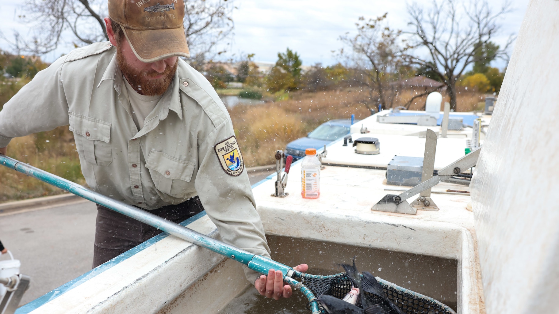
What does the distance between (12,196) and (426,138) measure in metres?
9.69

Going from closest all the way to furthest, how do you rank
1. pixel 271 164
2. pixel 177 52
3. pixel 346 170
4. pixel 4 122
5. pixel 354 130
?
pixel 177 52 → pixel 4 122 → pixel 346 170 → pixel 354 130 → pixel 271 164

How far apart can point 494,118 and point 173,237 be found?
149 cm

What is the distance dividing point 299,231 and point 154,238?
78 cm

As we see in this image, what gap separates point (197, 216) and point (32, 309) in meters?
0.97

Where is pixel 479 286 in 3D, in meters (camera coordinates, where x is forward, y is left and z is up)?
(1.28, -0.60, -0.39)

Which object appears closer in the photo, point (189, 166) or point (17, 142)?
point (189, 166)

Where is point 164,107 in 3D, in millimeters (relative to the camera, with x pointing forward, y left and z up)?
(1961, 541, 230)

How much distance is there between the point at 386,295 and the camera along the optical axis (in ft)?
5.53

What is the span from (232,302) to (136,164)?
0.92 meters

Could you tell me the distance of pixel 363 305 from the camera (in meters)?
1.50

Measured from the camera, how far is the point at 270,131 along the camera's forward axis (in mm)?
14295

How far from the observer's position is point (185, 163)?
2.04 metres

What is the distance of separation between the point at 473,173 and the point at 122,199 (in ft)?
5.97

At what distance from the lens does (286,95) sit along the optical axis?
20054 millimetres

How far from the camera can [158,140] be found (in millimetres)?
2046

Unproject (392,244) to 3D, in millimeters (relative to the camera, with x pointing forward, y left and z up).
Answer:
(2114, -566, -442)

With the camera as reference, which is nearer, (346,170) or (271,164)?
(346,170)

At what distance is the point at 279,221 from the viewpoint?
2.31 metres

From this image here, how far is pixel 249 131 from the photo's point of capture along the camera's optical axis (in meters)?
13.8

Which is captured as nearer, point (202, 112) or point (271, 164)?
point (202, 112)

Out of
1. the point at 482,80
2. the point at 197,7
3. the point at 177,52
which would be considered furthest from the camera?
the point at 482,80

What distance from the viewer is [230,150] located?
1.95m
